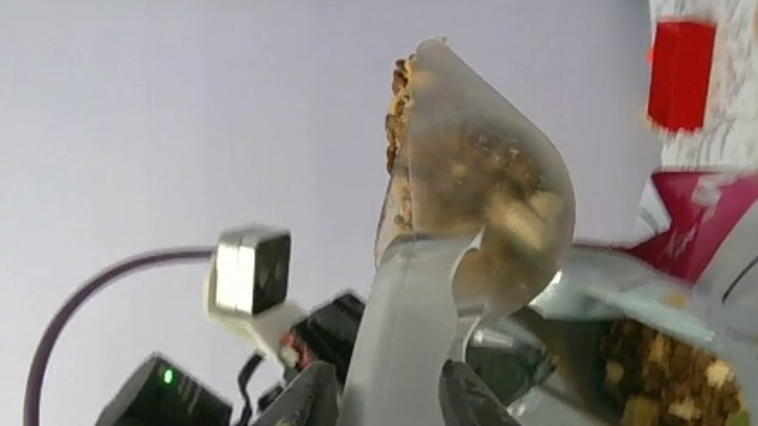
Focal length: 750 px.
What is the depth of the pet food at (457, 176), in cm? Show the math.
True size ≈ 4.4 cm
Edges: (389, 170), (570, 187)
Size in the image = √((570 - 389)² + (187 - 170)²) = 182 px
Distance from the camera = focal length × true size / size in the image = 750 × 4.4 / 182 = 18.1 cm
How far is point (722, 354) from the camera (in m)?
0.218
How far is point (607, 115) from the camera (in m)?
0.919
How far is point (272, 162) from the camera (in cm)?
91.5
